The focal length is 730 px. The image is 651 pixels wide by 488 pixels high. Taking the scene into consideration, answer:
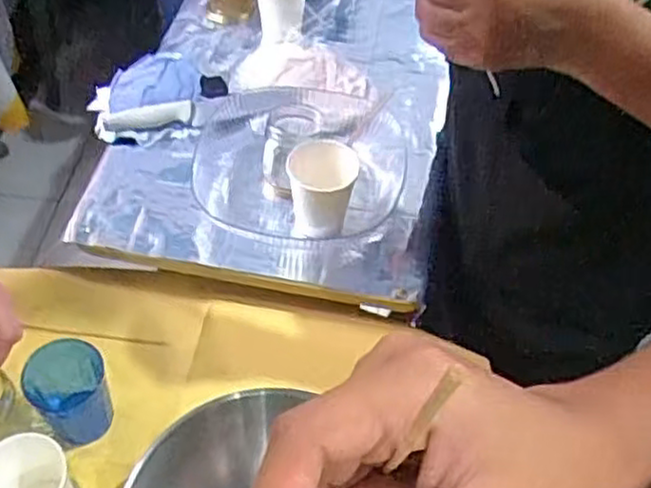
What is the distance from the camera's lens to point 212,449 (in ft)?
1.889

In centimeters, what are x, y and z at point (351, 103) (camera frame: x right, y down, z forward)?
(3.1, -16.9, 87.8)

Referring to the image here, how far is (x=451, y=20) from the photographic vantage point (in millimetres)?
468

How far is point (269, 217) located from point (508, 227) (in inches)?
10.37

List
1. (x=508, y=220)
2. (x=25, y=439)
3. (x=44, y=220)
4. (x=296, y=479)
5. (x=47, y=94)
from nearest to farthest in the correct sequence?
(x=296, y=479) → (x=25, y=439) → (x=508, y=220) → (x=44, y=220) → (x=47, y=94)

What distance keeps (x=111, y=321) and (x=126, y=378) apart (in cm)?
7.4

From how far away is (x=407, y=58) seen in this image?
100.0 cm

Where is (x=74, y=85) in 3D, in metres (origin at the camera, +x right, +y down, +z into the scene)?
(-0.675, -0.426, 1.925)

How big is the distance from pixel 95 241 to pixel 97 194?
66 mm

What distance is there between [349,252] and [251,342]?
0.143 meters

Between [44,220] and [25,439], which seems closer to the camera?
[25,439]

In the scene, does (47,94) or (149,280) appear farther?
(47,94)

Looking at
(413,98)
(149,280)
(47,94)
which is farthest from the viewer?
(47,94)

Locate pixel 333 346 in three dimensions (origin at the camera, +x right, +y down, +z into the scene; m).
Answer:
(0.008, 0.108, 0.771)

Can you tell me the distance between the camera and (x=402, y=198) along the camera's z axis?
845 mm

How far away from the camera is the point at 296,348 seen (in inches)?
30.62

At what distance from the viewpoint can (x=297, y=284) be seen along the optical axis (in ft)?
2.496

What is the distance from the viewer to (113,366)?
72.3 centimetres

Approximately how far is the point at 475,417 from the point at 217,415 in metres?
0.414

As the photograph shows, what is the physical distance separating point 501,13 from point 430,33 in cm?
5.1

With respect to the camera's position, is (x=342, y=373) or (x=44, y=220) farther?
(x=44, y=220)

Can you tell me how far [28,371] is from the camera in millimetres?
651

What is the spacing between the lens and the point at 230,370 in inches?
30.93
